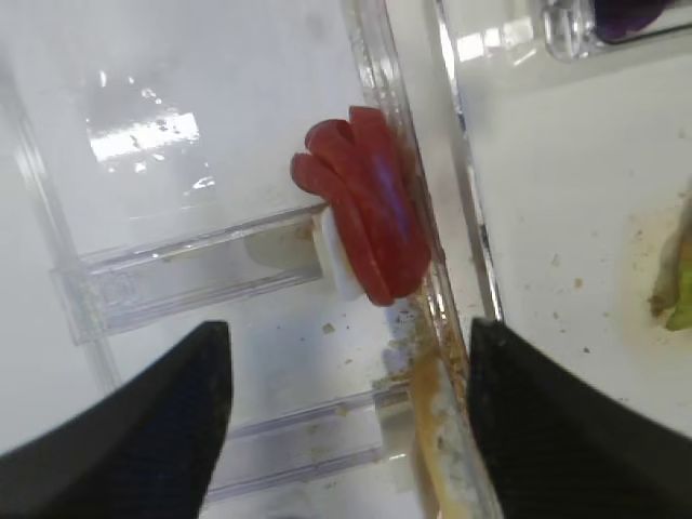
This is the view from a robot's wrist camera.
<question>What's the z-distance of the surface at x=442, y=163 from the camera in inches? Just the number.</question>
<answer>9.9</answer>
<question>How far apart are the surface at x=74, y=147 and the surface at x=662, y=108 in real space, point to point in inches? Just the number.</question>
<answer>10.8</answer>
<question>What's the depth to the surface at x=121, y=136 in inches? Just the number.</question>
<answer>9.8</answer>
